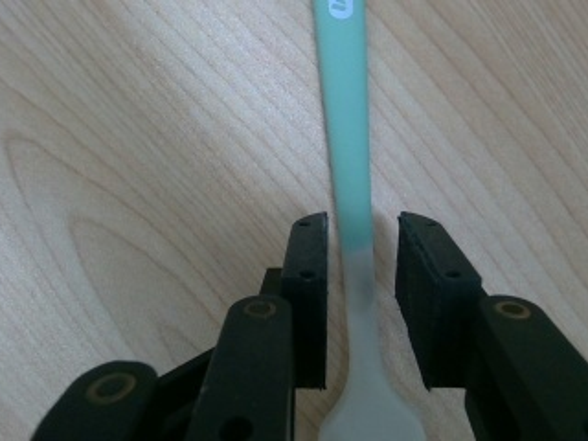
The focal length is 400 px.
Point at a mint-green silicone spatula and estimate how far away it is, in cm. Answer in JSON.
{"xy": [370, 418], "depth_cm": 12.0}
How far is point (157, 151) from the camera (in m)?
0.115
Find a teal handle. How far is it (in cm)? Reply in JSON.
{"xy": [346, 94], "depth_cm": 11.5}
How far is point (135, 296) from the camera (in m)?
0.115
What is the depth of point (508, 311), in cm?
6.9
